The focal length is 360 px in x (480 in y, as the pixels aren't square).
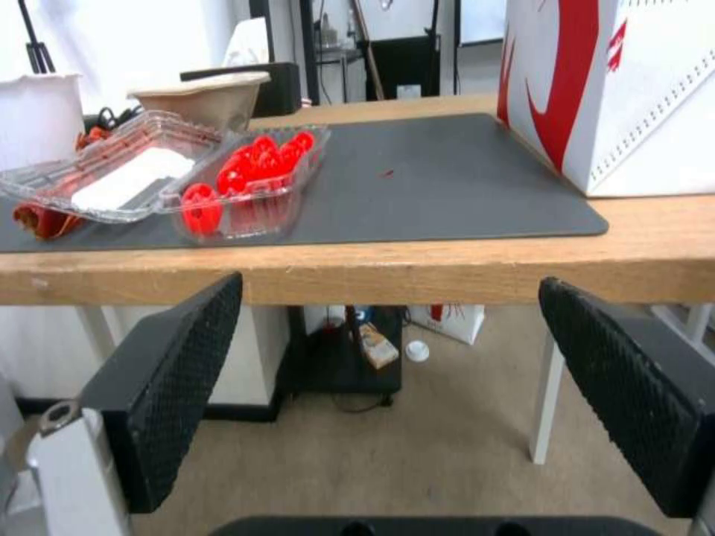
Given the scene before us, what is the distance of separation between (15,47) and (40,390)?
88.3 centimetres

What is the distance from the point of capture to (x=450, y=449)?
106.5cm

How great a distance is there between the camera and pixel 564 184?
28.9 cm

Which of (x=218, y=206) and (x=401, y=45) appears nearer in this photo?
(x=218, y=206)

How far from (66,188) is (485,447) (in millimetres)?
1082

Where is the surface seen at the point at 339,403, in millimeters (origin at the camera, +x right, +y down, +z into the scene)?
(-70, 343, 1218)

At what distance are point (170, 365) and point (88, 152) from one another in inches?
12.22

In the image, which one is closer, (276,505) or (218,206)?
(218,206)

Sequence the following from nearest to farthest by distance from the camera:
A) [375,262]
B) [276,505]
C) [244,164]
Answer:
1. [375,262]
2. [244,164]
3. [276,505]

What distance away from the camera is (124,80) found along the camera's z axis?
33.53 inches

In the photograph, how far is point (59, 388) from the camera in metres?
1.254

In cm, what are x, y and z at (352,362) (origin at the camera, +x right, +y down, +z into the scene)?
(-2.8, 24.7, 126.0)

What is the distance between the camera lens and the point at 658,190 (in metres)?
0.258

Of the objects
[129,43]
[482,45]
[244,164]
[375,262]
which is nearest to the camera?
[375,262]

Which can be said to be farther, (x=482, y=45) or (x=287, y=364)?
(x=482, y=45)

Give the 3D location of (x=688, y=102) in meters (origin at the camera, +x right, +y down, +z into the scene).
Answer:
(0.219, -0.084, 0.241)

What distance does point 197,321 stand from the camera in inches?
4.07

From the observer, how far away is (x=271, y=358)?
120.8cm

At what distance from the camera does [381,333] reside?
136.7 cm

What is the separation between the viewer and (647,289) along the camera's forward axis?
199 millimetres

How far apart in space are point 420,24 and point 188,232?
101.34 inches

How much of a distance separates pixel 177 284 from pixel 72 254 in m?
0.100

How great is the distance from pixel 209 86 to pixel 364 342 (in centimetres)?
92.8
